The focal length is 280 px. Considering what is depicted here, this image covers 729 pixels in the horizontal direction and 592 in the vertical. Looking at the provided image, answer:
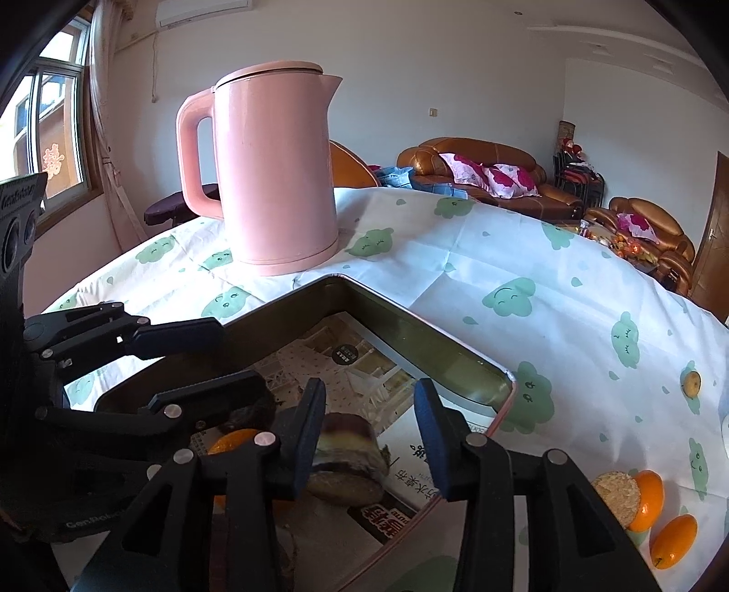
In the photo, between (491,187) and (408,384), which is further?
(491,187)

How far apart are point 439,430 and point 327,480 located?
5.6 cm

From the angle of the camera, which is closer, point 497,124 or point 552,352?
point 552,352

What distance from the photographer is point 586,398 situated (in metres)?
0.16

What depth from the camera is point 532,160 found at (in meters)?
2.64

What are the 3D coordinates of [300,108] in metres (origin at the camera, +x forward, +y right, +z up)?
(0.207, -0.064, 0.194)

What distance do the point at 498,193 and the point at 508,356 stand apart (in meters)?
2.43

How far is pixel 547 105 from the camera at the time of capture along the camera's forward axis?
8.201ft

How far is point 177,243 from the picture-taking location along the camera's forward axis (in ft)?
1.11

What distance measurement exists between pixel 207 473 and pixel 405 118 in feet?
9.40

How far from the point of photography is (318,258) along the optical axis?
0.31 m

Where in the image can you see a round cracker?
(617, 496)

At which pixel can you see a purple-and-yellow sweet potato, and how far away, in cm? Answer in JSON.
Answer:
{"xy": [348, 460], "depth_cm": 10.7}

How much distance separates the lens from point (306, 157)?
241 mm

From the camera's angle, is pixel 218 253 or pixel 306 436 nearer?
pixel 306 436

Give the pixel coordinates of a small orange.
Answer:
[691,384]

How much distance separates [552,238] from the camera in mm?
261

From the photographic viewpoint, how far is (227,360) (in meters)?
0.17

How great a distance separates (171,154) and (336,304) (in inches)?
92.53

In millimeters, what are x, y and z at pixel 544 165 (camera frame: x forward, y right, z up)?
(3052, 2578, 2162)
